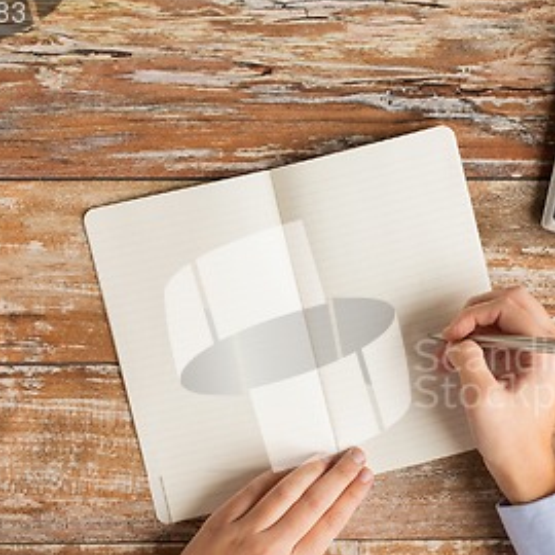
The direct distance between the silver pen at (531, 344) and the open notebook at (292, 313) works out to 16.8 centimetres.
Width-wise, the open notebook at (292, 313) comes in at 26.1 centimetres.
